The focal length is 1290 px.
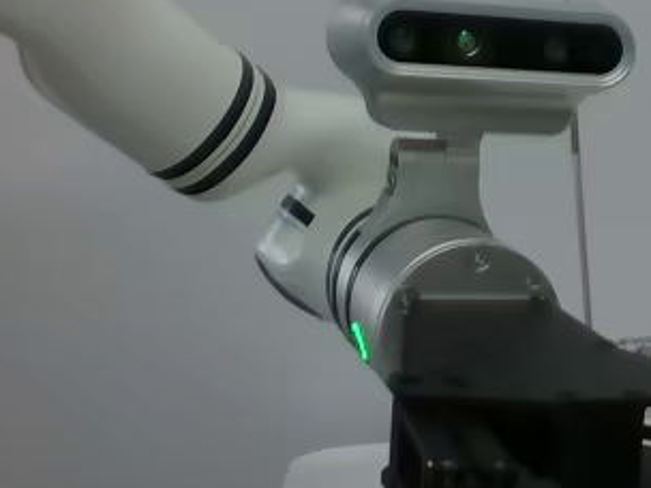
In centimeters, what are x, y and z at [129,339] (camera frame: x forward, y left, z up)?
(85.5, 12.3, -6.0)

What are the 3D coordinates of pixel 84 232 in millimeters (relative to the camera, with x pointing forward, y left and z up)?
(843, 150, 8)

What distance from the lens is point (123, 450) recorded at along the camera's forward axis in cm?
86.8

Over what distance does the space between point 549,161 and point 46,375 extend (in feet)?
1.143

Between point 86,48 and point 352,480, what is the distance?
1.343ft

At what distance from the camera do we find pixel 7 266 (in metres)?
0.849

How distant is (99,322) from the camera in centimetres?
85.3

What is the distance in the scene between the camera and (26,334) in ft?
2.811

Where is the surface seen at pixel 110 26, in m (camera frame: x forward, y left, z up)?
(0.447, 0.072, 0.074)

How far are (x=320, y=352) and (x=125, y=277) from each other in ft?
0.434

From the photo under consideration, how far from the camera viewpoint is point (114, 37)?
0.449 metres

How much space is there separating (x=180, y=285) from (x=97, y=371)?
7.6 centimetres

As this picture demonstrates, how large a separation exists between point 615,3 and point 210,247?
0.302 m

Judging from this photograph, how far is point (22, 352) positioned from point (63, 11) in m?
0.457

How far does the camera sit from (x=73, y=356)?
33.78 inches

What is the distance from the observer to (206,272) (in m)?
0.844

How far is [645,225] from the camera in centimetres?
83.5

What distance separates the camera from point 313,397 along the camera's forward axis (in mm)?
856
